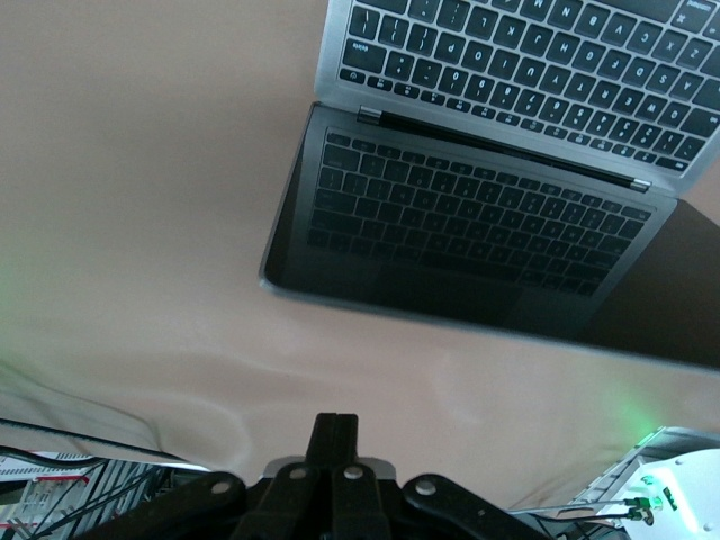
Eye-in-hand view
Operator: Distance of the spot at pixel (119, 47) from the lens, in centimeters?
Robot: 28
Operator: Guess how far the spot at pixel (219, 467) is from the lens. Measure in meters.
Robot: 0.59
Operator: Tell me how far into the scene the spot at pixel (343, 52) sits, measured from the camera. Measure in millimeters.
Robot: 282
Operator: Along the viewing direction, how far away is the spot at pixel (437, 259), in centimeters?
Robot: 23
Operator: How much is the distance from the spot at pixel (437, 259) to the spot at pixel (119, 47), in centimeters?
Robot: 25
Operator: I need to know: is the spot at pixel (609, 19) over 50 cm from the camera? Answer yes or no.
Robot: no
